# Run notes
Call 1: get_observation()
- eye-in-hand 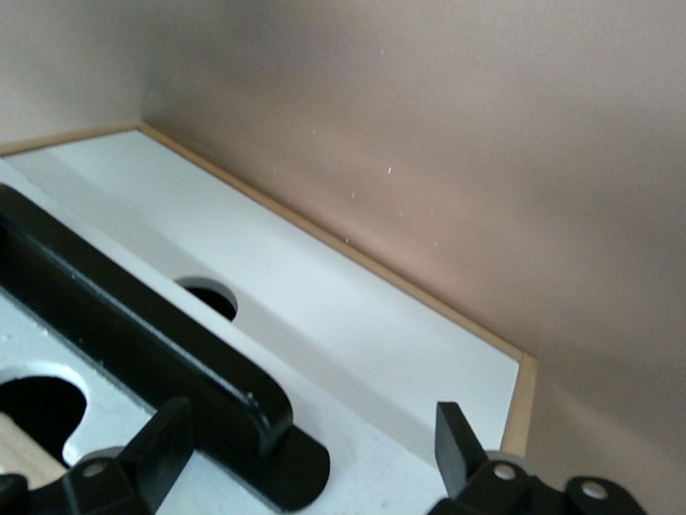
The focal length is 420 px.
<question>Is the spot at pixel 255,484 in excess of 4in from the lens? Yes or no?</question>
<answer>yes</answer>
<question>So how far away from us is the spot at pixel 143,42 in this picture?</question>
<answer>about 11.4in</answer>
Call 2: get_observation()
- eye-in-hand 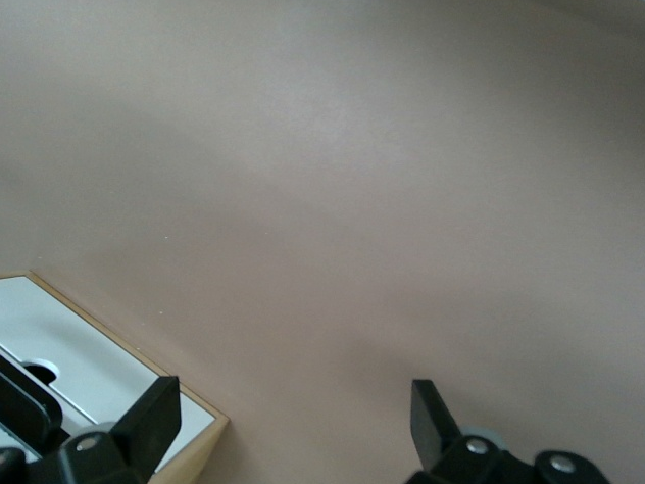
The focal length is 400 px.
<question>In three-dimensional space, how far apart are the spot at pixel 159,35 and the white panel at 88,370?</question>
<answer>about 15.1in</answer>
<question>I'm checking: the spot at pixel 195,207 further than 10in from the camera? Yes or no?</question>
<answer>yes</answer>
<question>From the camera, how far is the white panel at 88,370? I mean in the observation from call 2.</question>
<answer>about 16.9in</answer>
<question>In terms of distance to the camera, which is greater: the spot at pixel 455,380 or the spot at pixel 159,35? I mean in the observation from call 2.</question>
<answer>the spot at pixel 159,35</answer>
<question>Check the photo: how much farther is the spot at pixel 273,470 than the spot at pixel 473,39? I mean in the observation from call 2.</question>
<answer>about 3.4in</answer>
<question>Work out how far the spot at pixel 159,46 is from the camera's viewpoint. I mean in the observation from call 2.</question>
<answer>about 17.8in</answer>
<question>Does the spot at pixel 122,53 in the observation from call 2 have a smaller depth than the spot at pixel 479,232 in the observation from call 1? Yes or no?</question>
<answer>no</answer>
